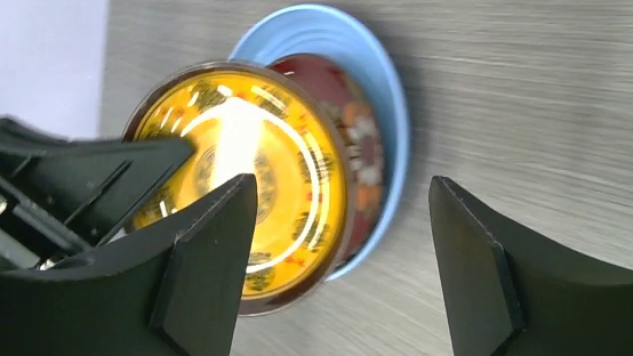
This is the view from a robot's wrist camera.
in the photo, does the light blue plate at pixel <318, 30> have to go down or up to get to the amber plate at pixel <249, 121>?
down

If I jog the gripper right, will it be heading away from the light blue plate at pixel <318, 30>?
yes

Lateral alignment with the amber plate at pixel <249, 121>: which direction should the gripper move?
left

